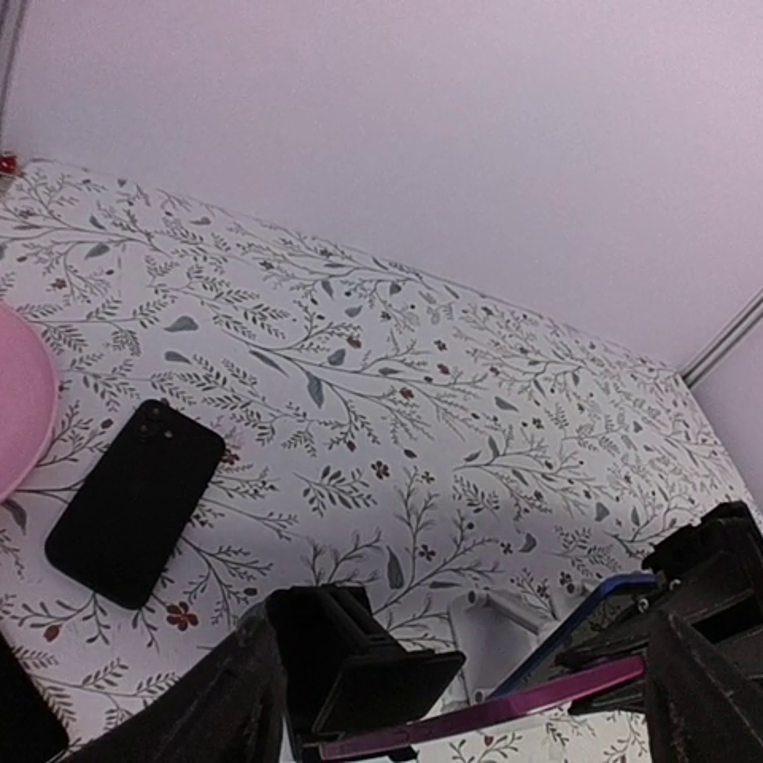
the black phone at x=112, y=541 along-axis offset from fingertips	13 cm.
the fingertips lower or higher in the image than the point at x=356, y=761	Higher.
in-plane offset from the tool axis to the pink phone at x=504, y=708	1 cm to the right, 5 cm down.
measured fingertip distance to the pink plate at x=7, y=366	37 cm.
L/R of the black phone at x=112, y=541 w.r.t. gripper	Left.
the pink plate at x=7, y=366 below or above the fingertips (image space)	Above.
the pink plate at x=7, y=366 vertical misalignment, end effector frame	3 cm down.
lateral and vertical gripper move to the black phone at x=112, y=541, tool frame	21 cm to the left, 12 cm down.
